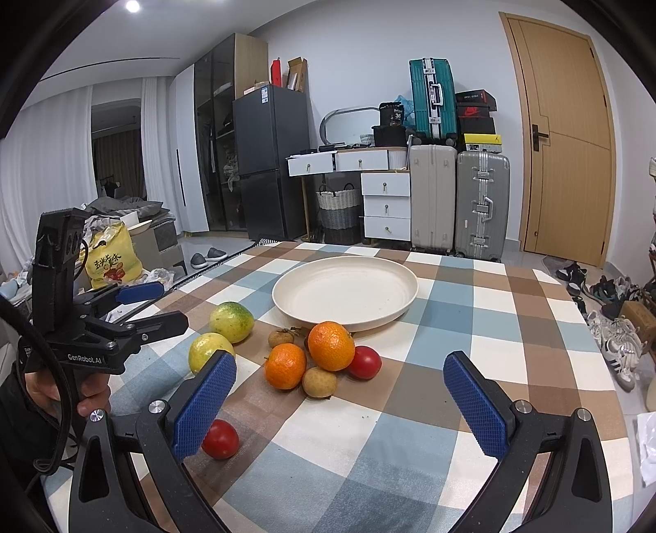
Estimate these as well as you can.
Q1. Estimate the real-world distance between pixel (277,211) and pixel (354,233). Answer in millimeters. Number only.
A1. 834

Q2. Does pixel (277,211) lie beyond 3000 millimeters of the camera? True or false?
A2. False.

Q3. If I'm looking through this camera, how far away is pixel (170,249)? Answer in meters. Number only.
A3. 1.823

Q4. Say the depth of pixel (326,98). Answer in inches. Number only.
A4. 84.1

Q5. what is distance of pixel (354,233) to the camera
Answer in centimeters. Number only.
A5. 234.8

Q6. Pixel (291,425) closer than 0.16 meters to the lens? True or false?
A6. False.

